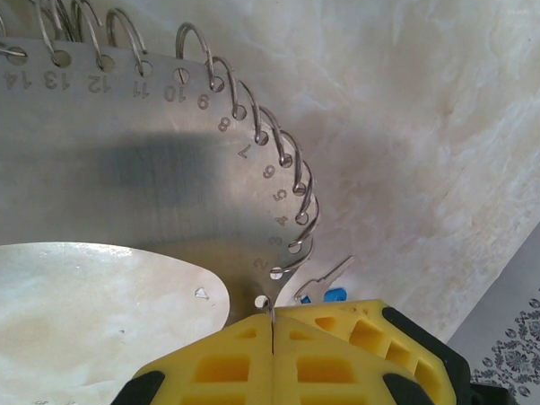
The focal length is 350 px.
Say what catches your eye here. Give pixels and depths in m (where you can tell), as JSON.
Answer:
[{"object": "key", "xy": [314, 285], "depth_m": 0.239}, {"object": "keyring", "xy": [124, 184]}, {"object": "table", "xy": [420, 121], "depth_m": 0.220}]

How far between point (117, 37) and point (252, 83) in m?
0.053

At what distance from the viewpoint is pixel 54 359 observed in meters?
0.152

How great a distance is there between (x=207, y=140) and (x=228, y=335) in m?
0.052

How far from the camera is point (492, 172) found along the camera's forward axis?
0.321 metres

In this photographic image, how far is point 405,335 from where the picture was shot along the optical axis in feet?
0.384

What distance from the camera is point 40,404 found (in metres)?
0.159

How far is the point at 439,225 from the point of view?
1.018 ft

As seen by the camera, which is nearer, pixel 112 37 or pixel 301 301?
pixel 112 37

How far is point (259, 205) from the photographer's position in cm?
10.2

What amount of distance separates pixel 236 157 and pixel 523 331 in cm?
63.4

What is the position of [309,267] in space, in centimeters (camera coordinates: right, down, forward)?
(2.5, 4.2, 22.7)

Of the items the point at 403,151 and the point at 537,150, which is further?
the point at 537,150

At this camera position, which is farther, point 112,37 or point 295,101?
point 295,101

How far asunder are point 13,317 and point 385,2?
0.204m

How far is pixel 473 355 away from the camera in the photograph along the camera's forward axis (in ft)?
1.882

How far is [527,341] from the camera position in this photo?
0.534 m

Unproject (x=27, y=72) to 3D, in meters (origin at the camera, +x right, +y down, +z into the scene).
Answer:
(-0.061, -0.033, 0.088)
